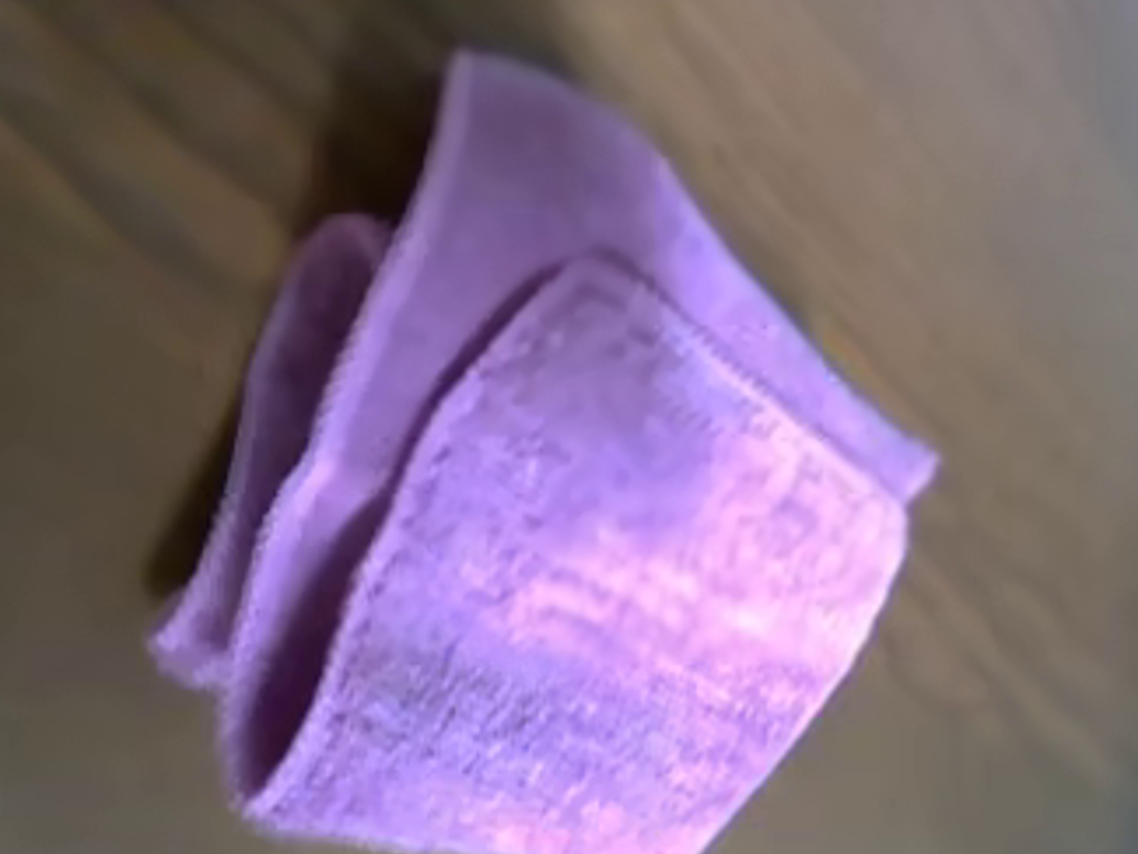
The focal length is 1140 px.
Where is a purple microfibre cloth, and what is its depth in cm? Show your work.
Position in the image: (519, 624)
Edge pixels: (273, 832), (734, 264)
Apparent size = sqrt((734 - 273)^2 + (832 - 264)^2) = 732 px
Actual size ≈ 11.8 cm
Depth = focal length * actual size / apparent size = 1140 * 11.8 / 732 = 18.4 cm
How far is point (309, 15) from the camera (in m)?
0.200
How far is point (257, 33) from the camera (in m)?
0.195
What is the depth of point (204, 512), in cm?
20.6
